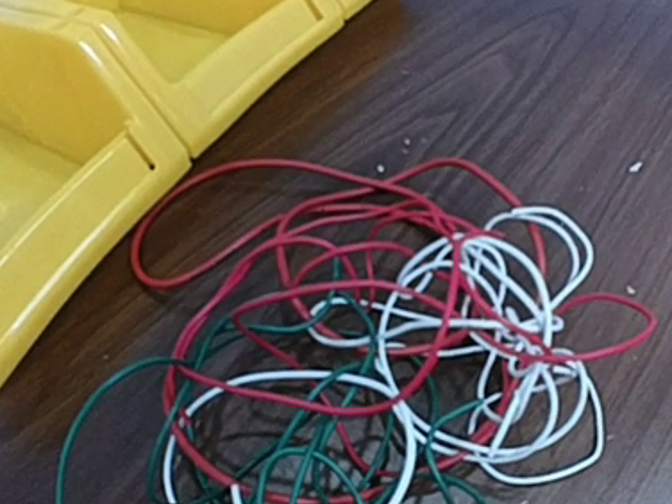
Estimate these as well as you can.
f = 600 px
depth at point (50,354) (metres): 0.209
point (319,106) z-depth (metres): 0.292
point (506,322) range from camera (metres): 0.199
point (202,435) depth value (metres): 0.189
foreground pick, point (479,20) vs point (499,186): point (499,186)
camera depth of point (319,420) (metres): 0.191
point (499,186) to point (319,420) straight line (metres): 0.130
